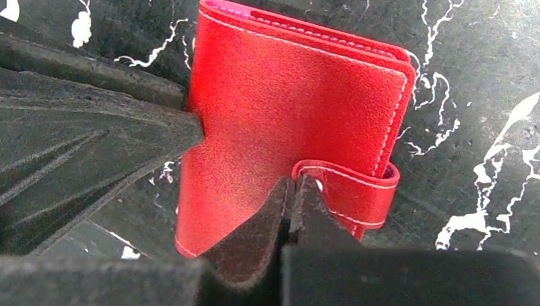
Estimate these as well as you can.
Compute the depth difference, point (110, 214) minus point (433, 17).
(a) 3 inches
(b) 2 inches
(c) 1 inch
(d) 7 inches
-> a
3 inches — is point (538, 10) closer than that to the camera?
(a) Yes
(b) No
-> b
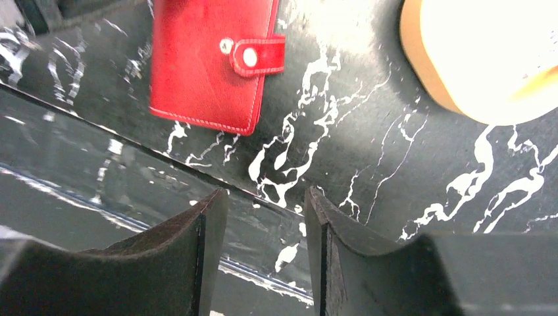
7 inches — is point (31, 210) closer than that to the camera?
(a) Yes
(b) No
-> b
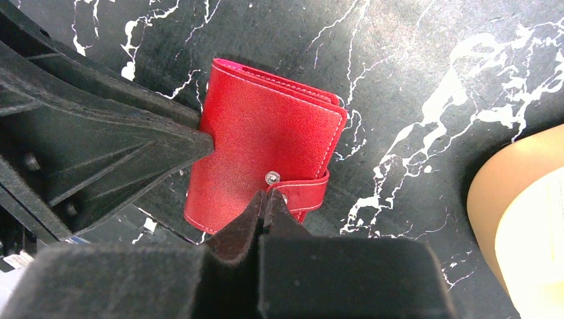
10 inches — is point (532, 242) closer than that to the camera?
(a) Yes
(b) No
-> a
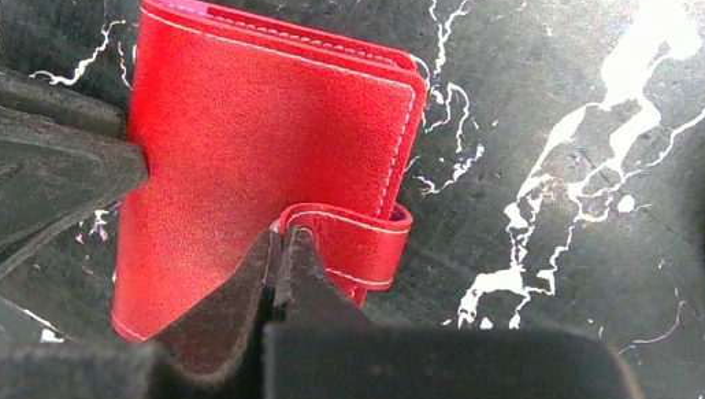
4 inches — is point (644, 59) closer than that to the camera?
(a) No
(b) Yes
-> a
